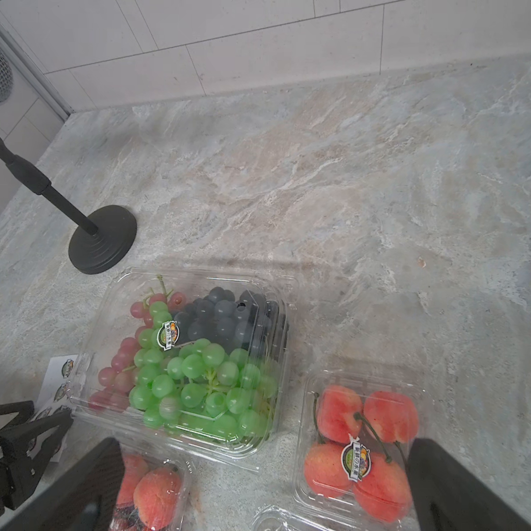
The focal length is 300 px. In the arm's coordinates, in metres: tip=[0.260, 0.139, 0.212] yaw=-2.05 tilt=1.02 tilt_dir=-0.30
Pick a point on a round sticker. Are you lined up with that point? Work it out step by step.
Round sticker: at (169, 335)
Where the gripper would land if lowered straight down: (326, 463)
Error right in the image ≈ -0.122 m
Error up in the image ≈ 0.090 m
Image right, in the arm's axes = (cos(yaw), sin(yaw)) = (cos(-2.05), sin(-2.05)) = (-0.461, -0.887)
Image up, in the arm's axes = (-sin(yaw), cos(yaw)) = (0.887, -0.461)
Move = error right × image right + error up × image up = -0.122 × (-0.461, -0.887) + 0.090 × (0.887, -0.461) = (0.136, 0.067) m
Target = tip + move = (0.260, 0.139) + (0.136, 0.067) = (0.396, 0.206) m
Distance to move = √(0.136² + 0.067²) = 0.152 m
Lined up (within 0.02 m)? 0.152 ≥ 0.02, so no
